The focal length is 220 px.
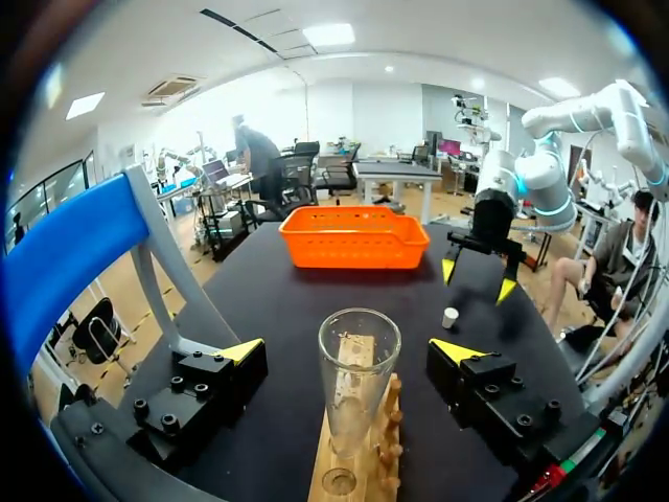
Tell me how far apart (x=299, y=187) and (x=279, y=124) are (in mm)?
3679

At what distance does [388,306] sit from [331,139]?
197.56 inches

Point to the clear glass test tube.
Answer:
[359, 377]

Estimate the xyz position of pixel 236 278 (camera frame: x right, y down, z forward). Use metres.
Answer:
(-0.232, 0.036, 0.436)

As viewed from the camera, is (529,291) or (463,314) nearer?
(463,314)

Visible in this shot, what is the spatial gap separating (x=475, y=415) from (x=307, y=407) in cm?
21.1

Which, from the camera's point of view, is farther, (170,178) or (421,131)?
(421,131)

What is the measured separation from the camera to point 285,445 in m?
0.173

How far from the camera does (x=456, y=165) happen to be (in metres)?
3.977

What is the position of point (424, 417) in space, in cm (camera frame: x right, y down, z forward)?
(9.1, 17.7, 19.5)

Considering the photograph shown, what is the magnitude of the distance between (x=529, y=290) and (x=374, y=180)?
1650 mm

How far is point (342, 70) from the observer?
310.6 cm

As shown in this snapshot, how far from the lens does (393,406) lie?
7.05 inches

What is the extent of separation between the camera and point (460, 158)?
4.154 meters

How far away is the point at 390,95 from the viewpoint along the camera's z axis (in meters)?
3.885

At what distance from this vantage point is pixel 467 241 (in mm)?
331

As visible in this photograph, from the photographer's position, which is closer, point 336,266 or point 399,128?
point 336,266

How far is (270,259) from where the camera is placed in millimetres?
496
